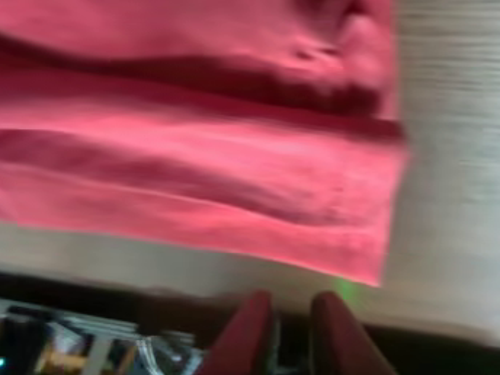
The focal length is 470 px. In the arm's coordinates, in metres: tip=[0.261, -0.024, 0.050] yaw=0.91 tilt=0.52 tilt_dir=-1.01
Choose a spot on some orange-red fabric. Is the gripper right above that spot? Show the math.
Orange-red fabric: at (114, 74)
Where the gripper would land: (327, 133)
Error right in the image ≈ -0.057 m
Error up in the image ≈ 0.009 m
Image right, in the arm's axes = (cos(yaw), sin(yaw)) = (cos(0.91), sin(0.91)) = (0.614, 0.790)
Image up, in the arm's axes = (-sin(yaw), cos(yaw)) = (-0.790, 0.614)
Move = error right × image right + error up × image up = -0.057 × (0.614, 0.790) + 0.009 × (-0.790, 0.614) = (-0.042, -0.040) m
Goal = tip + move = (0.261, -0.024) + (-0.042, -0.040) = (0.219, -0.064) m
Distance to move = √((-0.042)² + (-0.040)²) = 0.058 m
Lined up (within 0.02 m)? 0.058 ≥ 0.02, so no
